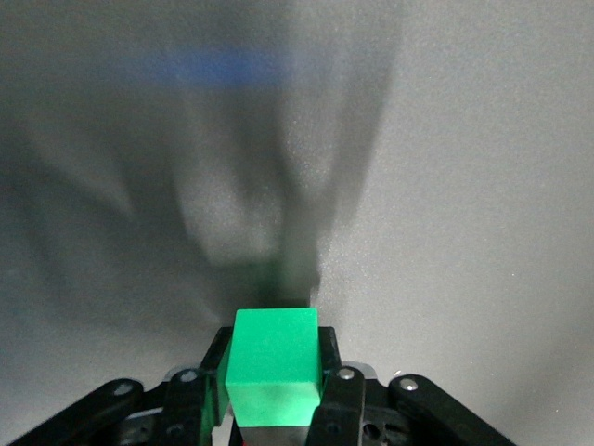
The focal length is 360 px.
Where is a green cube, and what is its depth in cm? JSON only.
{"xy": [273, 383], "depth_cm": 12.3}
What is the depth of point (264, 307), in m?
0.168
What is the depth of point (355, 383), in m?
0.113
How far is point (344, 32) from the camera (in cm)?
10.3
